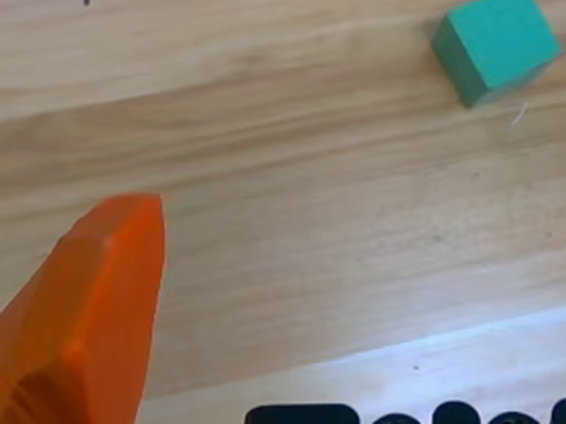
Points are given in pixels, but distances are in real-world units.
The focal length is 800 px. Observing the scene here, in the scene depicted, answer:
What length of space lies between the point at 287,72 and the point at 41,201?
13.1 centimetres

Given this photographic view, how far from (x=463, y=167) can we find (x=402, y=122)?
0.121 feet

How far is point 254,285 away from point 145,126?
0.092 m

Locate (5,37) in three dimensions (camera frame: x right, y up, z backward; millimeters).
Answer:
(-133, 84, -392)

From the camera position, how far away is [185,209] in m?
0.381

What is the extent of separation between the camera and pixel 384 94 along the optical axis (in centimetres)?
38.8

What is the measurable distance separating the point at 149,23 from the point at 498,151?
182mm

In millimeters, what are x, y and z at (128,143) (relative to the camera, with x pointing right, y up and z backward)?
(-72, 33, -385)

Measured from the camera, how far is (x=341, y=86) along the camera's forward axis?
389mm

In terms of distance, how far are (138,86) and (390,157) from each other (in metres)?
0.126

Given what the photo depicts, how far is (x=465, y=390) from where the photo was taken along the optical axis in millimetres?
369

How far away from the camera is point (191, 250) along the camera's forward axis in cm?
37.9

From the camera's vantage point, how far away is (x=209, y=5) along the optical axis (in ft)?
1.294

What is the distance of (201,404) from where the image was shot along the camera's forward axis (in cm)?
37.0

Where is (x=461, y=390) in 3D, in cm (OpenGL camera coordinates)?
(8.3, -8.3, -37.0)

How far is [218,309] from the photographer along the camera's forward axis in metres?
0.375

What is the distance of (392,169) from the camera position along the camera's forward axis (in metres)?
0.383

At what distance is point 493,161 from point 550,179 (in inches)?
1.16
